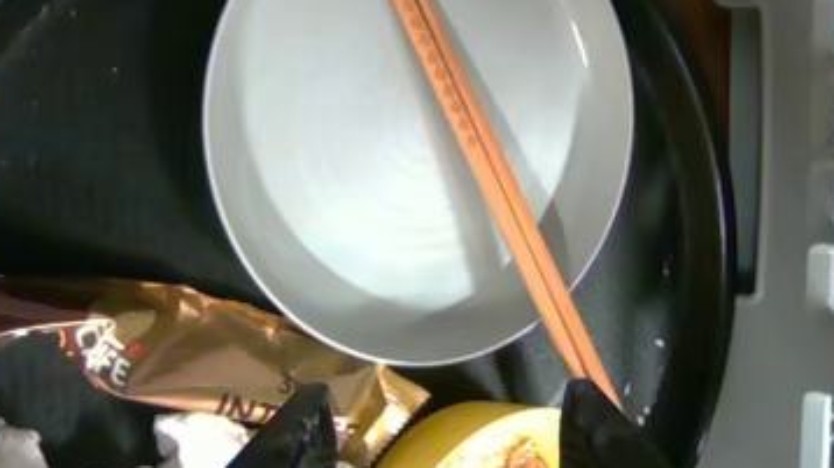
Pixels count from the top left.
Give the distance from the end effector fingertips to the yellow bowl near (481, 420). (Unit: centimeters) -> about 19.2cm
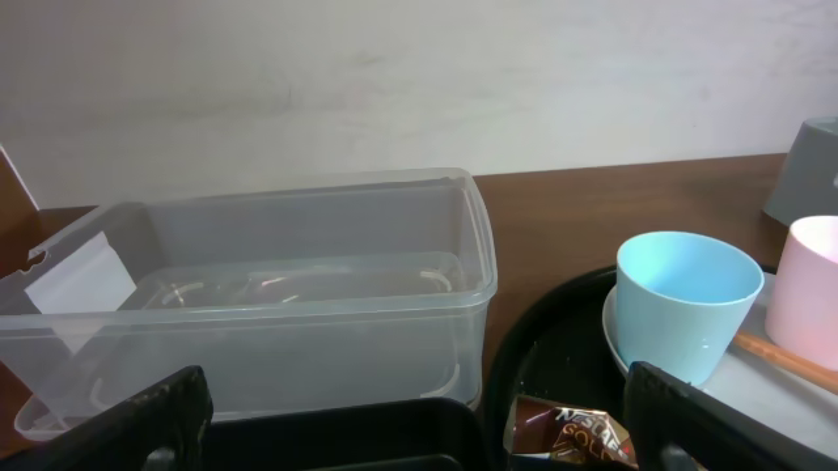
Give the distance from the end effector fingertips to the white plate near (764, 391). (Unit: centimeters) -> about 29.5cm
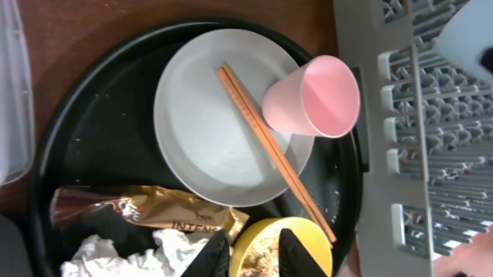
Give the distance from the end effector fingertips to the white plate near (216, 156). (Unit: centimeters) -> about 19.7cm
